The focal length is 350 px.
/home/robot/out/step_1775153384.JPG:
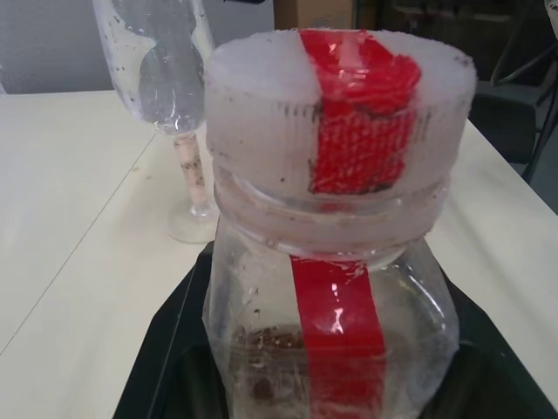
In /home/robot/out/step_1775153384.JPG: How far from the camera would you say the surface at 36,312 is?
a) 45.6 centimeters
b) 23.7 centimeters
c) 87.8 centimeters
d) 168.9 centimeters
b
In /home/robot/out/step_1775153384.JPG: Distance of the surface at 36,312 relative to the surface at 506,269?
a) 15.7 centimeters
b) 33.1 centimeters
b
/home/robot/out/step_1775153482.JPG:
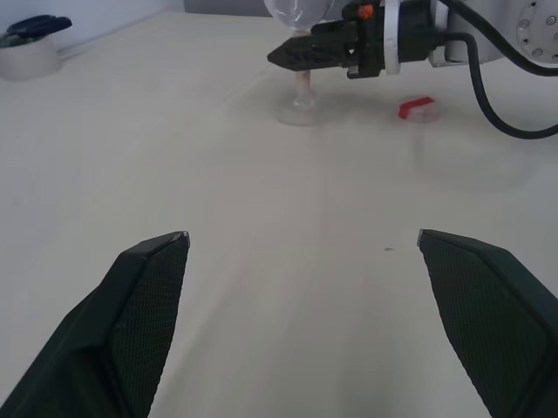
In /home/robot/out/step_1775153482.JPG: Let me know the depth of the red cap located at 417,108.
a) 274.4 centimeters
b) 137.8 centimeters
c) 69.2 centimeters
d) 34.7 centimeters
d
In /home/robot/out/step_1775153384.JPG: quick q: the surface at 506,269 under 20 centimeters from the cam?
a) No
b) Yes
a
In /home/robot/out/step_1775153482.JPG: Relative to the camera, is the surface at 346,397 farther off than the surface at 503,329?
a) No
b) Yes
b
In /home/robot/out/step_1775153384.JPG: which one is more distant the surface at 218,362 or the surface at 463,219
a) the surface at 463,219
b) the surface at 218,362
a
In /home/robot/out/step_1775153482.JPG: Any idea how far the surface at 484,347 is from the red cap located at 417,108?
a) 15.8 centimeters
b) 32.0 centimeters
b
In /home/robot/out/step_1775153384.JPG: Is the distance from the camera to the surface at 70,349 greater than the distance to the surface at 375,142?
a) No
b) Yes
b
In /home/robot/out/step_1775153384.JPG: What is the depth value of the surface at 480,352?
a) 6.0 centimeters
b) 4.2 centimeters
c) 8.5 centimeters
a
